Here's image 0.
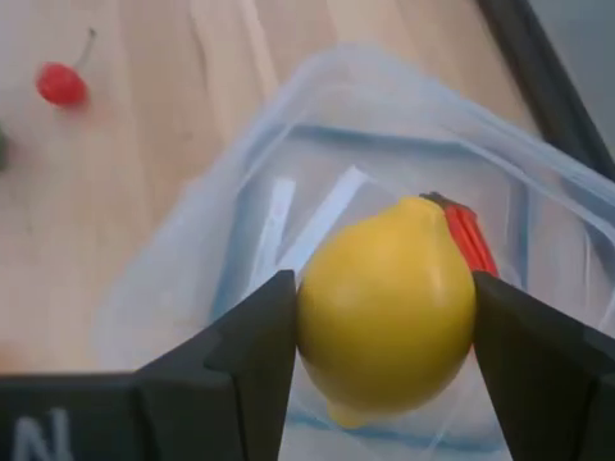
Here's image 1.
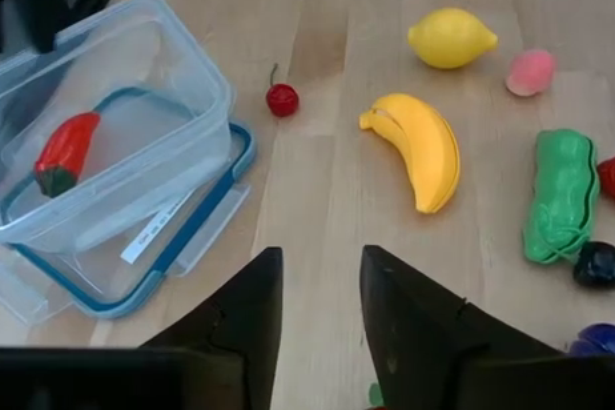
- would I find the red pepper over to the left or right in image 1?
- Left
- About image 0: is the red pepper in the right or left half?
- Right
